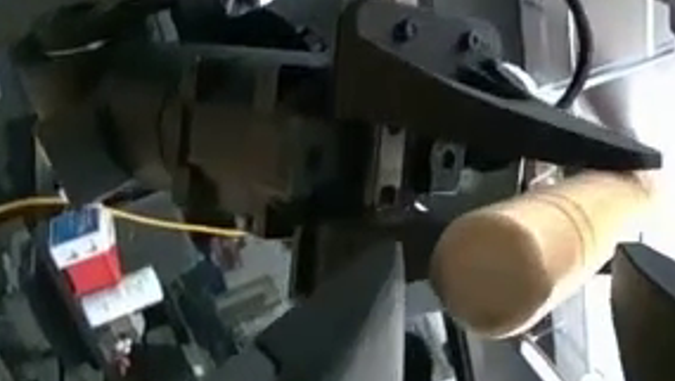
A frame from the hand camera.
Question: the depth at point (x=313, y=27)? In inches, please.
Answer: 11.6 inches

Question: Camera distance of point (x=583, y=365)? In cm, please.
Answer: 383.1 centimeters

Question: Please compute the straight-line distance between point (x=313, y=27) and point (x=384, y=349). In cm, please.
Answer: 22.1 centimeters

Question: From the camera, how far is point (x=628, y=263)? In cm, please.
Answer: 9.9 centimeters

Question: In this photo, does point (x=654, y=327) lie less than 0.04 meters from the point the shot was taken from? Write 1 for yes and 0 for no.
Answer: 0

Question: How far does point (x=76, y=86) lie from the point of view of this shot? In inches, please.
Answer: 11.9 inches

